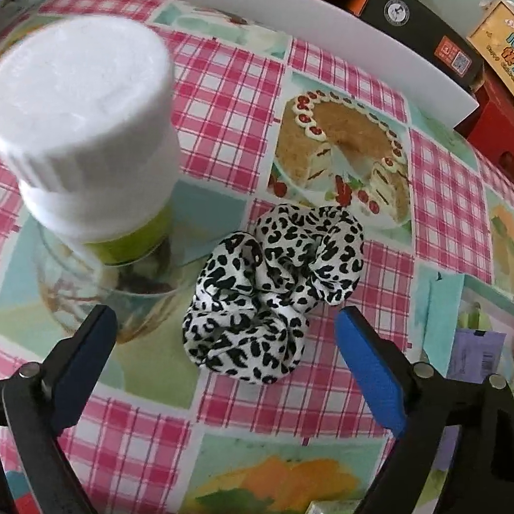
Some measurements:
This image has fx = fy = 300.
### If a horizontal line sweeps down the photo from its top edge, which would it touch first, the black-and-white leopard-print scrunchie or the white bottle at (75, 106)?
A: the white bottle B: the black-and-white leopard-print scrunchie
A

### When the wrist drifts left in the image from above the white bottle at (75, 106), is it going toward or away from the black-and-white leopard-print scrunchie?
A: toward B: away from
B

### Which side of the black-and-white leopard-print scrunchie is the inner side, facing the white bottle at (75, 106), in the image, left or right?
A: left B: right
A

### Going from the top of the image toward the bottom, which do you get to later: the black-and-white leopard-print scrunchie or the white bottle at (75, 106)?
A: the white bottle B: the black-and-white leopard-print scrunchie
B

